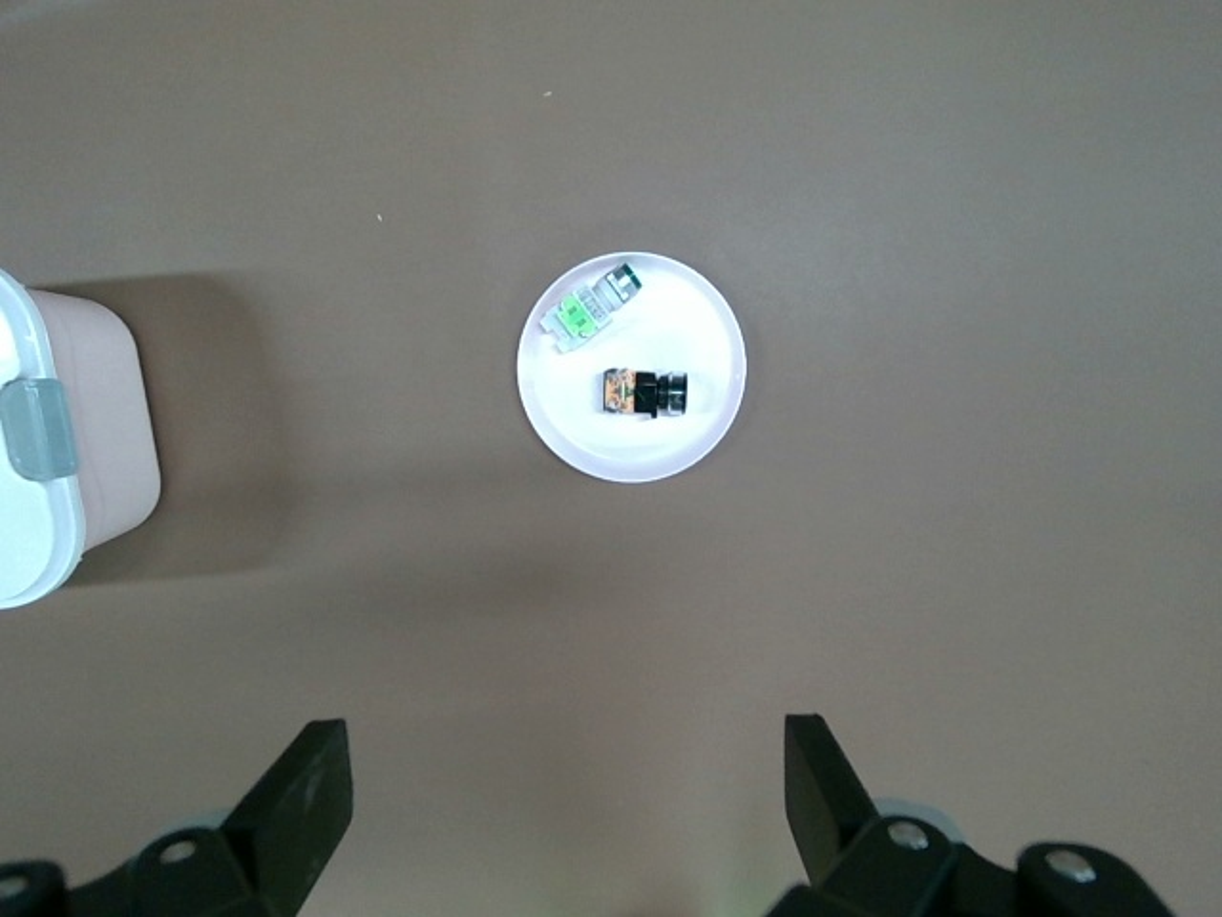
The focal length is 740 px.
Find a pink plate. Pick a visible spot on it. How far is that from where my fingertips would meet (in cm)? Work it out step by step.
Where the fingertips would meet: pixel (566, 730), depth ~ 16.4 cm
Pink plate: pixel (652, 451), depth ~ 62.0 cm
Ahead = object depth - fingertip depth = 62.0 - 16.4 = 45.6 cm
Right of the fingertips ~ 4.2 cm
Down from the fingertips ~ -6.8 cm
Total distance = sqrt(ahead**2 + right**2 + down**2) = sqrt(45.6**2 + 4.2**2 + (-6.8)**2) = 46.3 cm
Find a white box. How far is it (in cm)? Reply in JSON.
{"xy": [42, 516], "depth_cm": 48.4}
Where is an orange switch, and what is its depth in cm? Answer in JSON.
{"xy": [648, 396], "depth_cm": 60.0}
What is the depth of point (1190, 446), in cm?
61.0
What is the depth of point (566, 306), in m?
0.578
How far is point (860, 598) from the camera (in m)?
0.637
